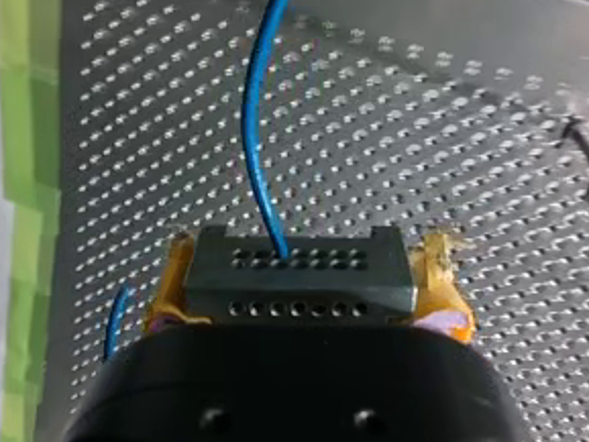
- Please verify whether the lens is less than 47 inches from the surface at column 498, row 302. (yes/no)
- yes
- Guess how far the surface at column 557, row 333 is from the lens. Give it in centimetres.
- about 48.1 centimetres
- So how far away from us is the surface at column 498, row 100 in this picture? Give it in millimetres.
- about 409 millimetres
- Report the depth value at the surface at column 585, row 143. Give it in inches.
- about 15.2 inches
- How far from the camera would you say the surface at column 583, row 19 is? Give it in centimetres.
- about 37.7 centimetres
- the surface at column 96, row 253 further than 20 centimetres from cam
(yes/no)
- yes
